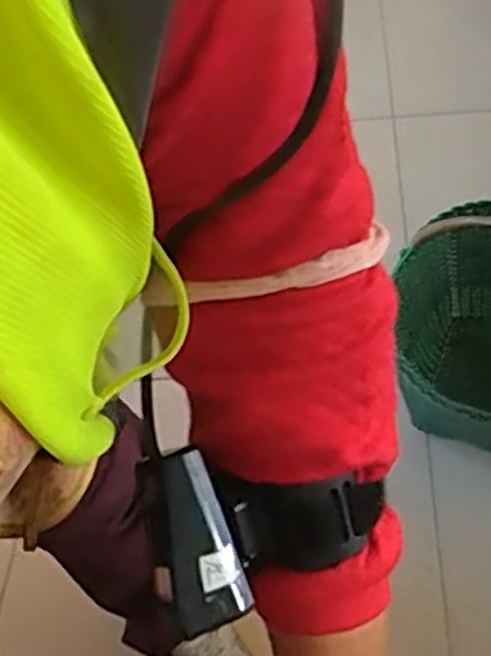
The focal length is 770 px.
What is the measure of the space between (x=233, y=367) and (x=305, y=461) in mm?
48

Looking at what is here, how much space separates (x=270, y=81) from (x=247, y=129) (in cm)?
1.6

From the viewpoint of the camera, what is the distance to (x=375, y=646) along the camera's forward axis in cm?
33.3

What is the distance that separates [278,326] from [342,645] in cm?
13.9

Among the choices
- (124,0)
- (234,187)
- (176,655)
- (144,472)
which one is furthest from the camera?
(176,655)

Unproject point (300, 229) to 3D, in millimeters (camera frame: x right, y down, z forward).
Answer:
(19, -34, 262)

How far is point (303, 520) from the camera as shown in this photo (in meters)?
0.314

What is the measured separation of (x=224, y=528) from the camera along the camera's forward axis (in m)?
0.316

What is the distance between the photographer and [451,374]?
1276mm

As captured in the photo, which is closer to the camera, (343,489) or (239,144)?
(239,144)

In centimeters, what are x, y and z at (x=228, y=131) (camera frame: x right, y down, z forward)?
(-0.5, -5.8, 22.2)

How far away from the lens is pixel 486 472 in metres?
1.143

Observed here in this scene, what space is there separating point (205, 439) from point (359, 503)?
6.8 centimetres

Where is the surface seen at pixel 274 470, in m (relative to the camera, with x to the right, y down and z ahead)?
(0.012, 0.056, 0.308)

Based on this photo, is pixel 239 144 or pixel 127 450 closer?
pixel 239 144

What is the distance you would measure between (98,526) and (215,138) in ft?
1.694

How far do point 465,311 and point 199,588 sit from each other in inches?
40.08

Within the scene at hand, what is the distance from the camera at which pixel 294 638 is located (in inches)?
12.91

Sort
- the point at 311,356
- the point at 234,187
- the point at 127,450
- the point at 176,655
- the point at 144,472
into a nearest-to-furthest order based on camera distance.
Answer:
the point at 234,187
the point at 311,356
the point at 144,472
the point at 127,450
the point at 176,655

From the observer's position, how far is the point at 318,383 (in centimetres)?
29.7

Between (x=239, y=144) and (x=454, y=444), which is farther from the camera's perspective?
(x=454, y=444)

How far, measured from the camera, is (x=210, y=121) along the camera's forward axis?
0.710 ft

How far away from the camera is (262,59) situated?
215mm
